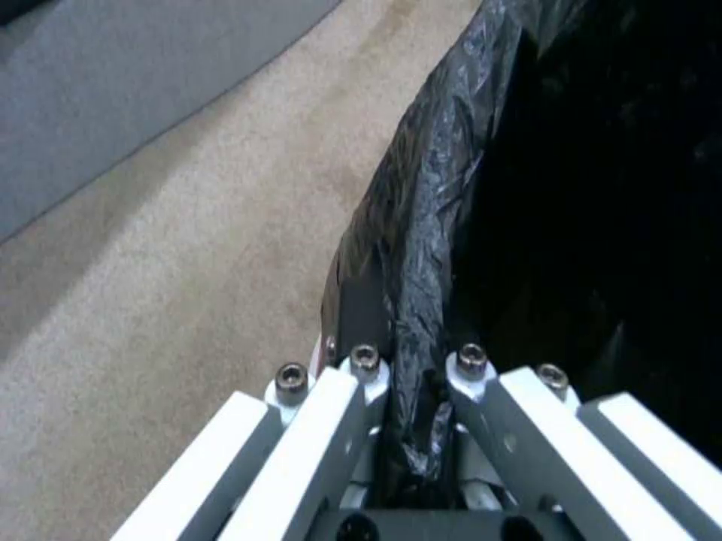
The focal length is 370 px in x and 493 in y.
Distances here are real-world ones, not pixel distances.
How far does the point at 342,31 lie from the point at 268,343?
500mm

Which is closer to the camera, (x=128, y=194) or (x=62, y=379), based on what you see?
(x=62, y=379)

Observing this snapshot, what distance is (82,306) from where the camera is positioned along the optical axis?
1.389ft

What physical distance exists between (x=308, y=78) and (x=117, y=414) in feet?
1.569

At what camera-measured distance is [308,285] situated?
0.478 meters

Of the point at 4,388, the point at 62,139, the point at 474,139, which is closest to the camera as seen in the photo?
the point at 474,139

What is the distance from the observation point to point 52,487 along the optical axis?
0.349 meters

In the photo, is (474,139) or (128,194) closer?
(474,139)

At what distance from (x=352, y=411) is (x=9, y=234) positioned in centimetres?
55.2

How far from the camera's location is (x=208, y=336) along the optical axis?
0.431m

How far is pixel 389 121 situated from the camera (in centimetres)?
62.5

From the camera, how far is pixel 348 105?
2.058 feet

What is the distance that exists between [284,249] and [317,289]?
6.3 centimetres

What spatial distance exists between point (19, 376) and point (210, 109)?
1.176ft

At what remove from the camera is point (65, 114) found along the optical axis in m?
0.418

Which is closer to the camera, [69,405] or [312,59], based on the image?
[69,405]

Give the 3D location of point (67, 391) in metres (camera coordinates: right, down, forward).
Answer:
(-0.312, 0.097, 0.385)

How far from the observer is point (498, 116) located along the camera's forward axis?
0.385 ft

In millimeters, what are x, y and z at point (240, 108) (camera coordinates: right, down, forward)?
(-194, -196, 589)

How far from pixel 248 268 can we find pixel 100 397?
190mm

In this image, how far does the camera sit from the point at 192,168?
1.730 feet

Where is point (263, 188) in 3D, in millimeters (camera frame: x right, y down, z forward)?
(-141, -89, 531)

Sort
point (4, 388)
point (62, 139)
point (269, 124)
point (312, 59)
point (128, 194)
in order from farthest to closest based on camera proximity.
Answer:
point (312, 59) → point (269, 124) → point (128, 194) → point (62, 139) → point (4, 388)
